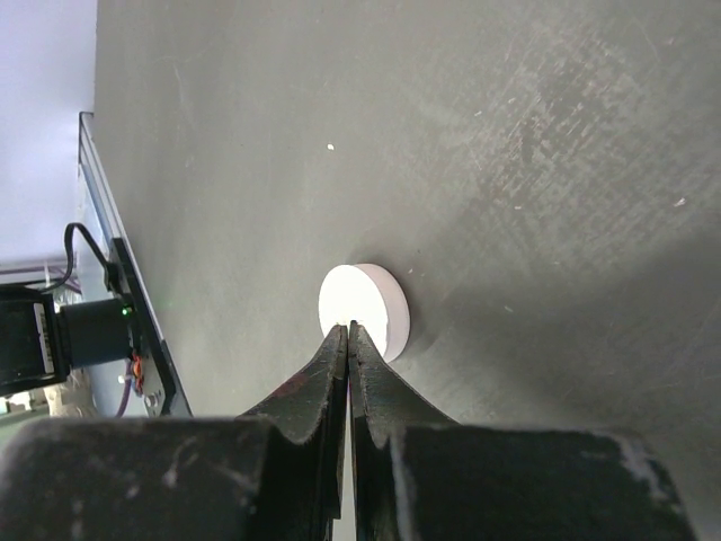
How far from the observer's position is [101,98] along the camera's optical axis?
472mm

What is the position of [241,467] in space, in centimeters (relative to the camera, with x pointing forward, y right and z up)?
(3.1, -0.8, -1.4)

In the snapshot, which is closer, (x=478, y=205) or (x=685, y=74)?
(x=685, y=74)

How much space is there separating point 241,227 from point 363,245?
0.107 m

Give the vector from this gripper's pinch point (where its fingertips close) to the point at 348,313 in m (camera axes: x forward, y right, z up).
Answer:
(0.013, -0.001, 0.006)

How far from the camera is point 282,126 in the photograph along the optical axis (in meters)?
0.204

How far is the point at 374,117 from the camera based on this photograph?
0.156 m

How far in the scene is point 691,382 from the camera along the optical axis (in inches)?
3.66

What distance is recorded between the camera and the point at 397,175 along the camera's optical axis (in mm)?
152

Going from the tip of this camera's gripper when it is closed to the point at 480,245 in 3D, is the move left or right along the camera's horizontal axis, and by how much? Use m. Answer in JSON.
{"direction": "right", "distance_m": 0.039}

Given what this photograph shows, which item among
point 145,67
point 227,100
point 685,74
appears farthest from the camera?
point 145,67

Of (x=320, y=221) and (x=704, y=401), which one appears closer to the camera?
(x=704, y=401)

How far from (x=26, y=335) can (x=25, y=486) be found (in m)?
0.419

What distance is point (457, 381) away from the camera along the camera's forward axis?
0.468 feet

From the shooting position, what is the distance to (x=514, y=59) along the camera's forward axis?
11.4cm

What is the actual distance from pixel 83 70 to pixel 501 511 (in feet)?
2.160

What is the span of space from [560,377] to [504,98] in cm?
7.5

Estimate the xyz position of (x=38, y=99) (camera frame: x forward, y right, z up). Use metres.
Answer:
(0.527, -0.388, 0.211)

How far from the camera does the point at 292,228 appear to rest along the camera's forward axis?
20.9 cm

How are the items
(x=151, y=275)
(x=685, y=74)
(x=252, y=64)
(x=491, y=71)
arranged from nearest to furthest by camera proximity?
(x=685, y=74)
(x=491, y=71)
(x=252, y=64)
(x=151, y=275)

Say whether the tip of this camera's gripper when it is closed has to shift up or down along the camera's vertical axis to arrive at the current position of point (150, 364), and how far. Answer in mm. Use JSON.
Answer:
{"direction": "down", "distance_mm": 65}

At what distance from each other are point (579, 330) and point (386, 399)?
57mm

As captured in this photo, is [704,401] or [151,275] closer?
[704,401]

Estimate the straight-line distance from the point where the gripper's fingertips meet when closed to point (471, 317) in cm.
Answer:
4.1

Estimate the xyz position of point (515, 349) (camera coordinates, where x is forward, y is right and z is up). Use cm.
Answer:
(12.5, 4.4, -2.1)

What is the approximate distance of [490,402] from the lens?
0.134 meters

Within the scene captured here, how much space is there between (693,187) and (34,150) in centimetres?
70.4
